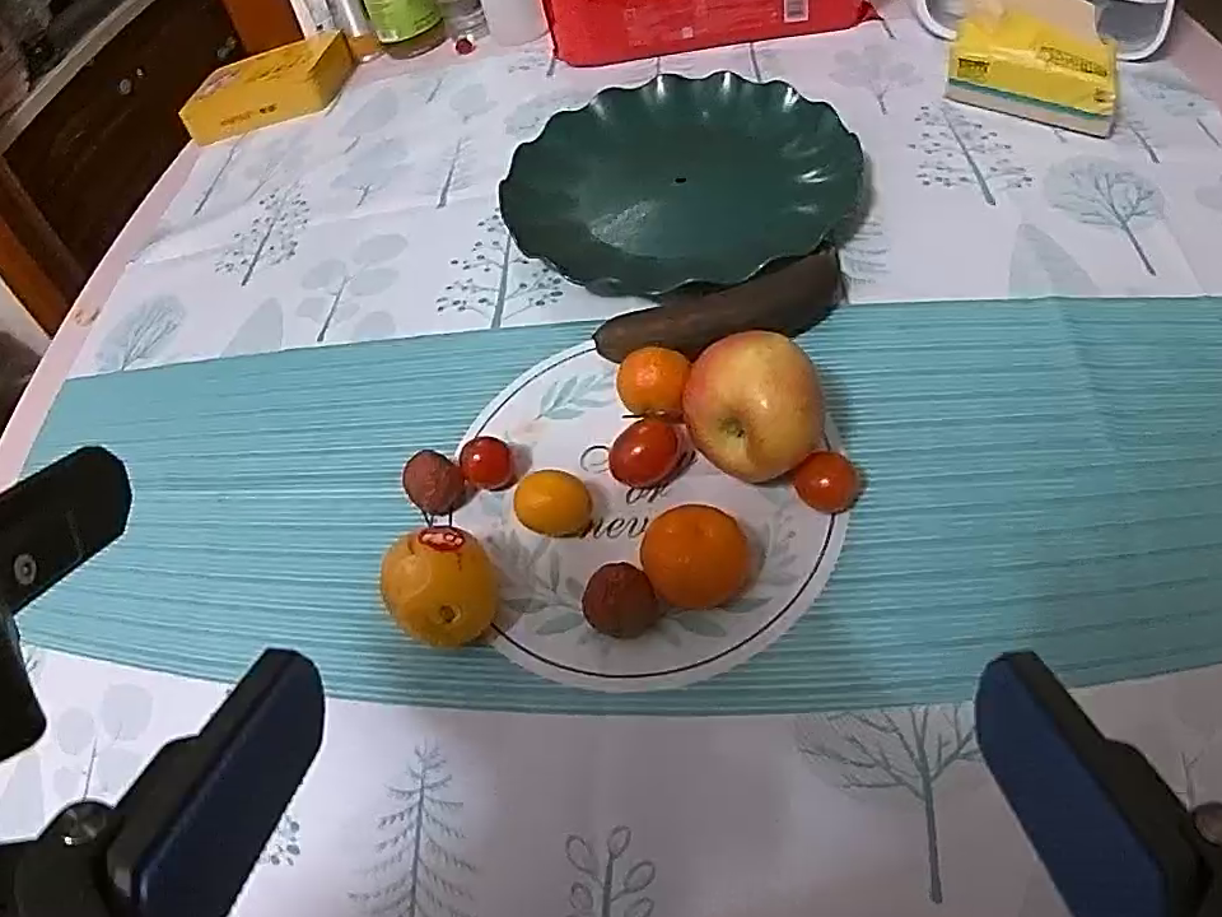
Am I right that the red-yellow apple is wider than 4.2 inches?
Nope
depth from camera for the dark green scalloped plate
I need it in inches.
19.9
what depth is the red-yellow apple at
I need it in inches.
12.8
